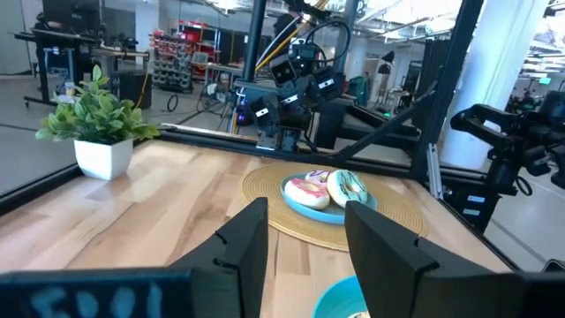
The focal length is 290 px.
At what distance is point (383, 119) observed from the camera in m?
1.23

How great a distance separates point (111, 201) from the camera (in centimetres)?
46.1

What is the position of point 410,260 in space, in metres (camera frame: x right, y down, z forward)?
(0.029, 0.022, 0.065)

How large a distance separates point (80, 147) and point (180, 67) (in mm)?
4528

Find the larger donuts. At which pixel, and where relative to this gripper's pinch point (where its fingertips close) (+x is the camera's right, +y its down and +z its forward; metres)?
[343, 190], offset (0.103, 0.036, 0.439)

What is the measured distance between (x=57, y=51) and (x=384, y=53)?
4470 mm

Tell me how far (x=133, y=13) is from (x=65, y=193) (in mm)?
5042

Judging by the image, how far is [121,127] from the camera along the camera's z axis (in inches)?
19.82

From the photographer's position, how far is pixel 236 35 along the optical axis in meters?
4.49

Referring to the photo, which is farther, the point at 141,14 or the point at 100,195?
the point at 141,14

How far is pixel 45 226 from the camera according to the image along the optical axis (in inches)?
14.91

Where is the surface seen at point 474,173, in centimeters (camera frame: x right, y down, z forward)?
(59.9, 3.7, 89.5)

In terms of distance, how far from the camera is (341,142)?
49.22 inches

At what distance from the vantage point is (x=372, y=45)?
4.20 metres

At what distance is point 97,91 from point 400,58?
14.035 ft

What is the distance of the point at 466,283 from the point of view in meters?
0.05

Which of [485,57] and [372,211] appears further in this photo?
[485,57]

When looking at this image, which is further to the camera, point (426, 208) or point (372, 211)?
point (426, 208)
